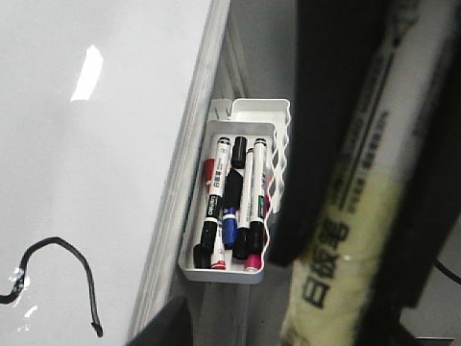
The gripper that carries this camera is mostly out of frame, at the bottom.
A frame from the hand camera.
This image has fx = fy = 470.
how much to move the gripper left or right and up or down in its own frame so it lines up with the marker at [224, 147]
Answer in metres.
Go 0.049 metres left and 0.065 metres down.
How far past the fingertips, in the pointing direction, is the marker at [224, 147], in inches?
16.9 inches along the approach axis.
